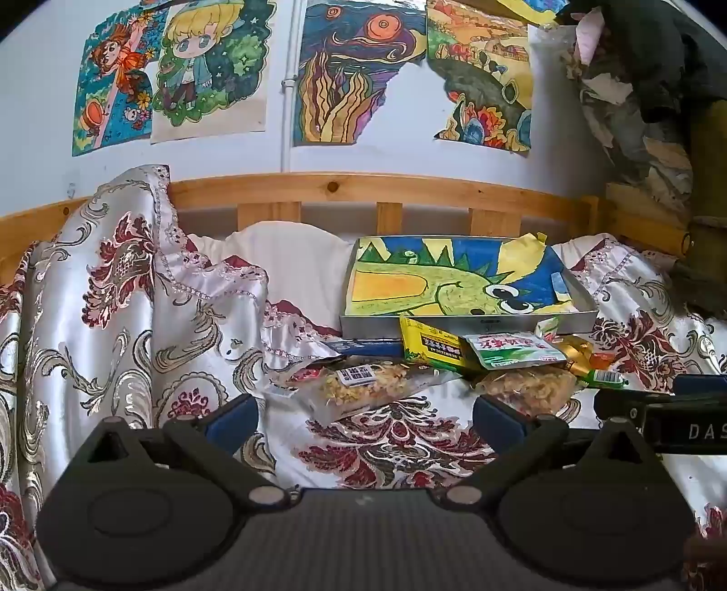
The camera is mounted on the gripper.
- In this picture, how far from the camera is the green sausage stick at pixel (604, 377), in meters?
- 0.273 m.
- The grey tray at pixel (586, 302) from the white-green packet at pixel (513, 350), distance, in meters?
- 0.209 m.
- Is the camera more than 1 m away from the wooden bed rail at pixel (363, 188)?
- Nope.
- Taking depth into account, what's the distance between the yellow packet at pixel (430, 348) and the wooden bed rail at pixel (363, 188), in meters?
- 0.361 m.
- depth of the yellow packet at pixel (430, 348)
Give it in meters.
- 0.333 m.
